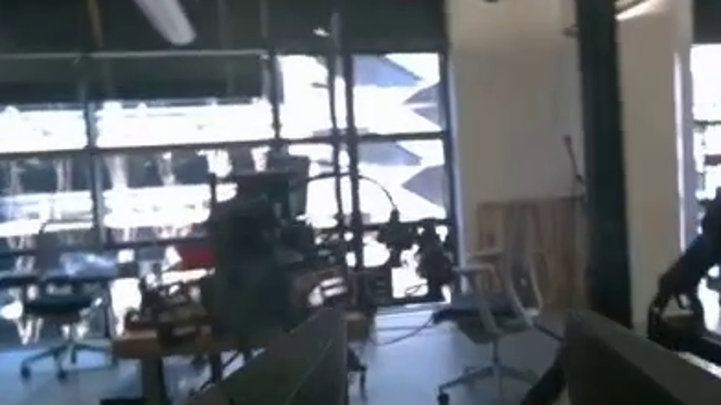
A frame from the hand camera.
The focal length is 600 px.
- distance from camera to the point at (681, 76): 4.1 m
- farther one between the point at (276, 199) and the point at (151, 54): the point at (151, 54)
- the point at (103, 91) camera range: 4.3 m
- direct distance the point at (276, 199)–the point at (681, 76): 4.3 m
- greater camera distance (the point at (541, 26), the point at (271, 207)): the point at (541, 26)
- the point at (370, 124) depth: 4.5 m
